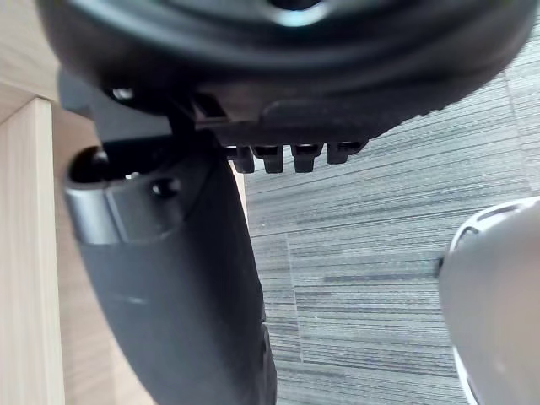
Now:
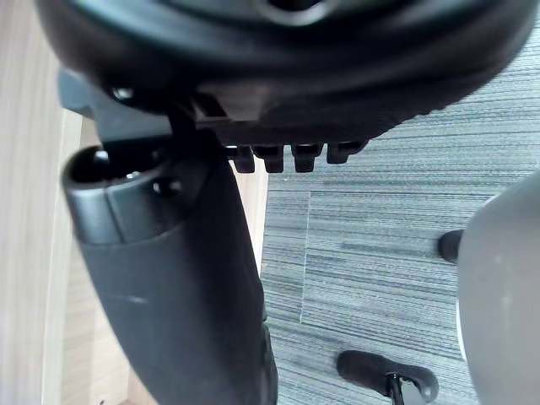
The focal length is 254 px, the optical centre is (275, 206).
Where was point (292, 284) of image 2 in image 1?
[287, 324]
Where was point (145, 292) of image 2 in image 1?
on the gripper
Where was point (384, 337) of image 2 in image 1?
[381, 365]
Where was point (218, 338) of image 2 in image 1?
on the gripper
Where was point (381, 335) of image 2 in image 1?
[378, 363]
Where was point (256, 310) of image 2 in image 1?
on the gripper
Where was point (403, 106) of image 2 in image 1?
on the gripper
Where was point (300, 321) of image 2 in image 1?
[302, 360]
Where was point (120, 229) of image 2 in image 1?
on the gripper
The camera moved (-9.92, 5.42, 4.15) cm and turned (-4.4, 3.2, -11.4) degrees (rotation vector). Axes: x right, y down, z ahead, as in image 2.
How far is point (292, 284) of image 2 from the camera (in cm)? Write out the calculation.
In image 1: (287, 324)
Lens distortion: small
Without the rotation = (287, 324) rotated by (4.4, -3.2, 11.4) degrees = (252, 300)
Parallax in x = 252 - 292 = -40 px
Pixels from centre = 252 - 275 = -23 px
Depth = (focal length × move right - pixels from centre × move ahead) / parallax = (254 × (-9.92) - (-23) × 4.15) / (-40) = (-2519.68 - (-95.45)) / (-40) = -2424.23 / (-40) = 60.6 cm
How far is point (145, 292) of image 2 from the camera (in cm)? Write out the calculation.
In image 1: it moves with the camera, so can't triangulate
Estimated depth ≈ 5.5 cm
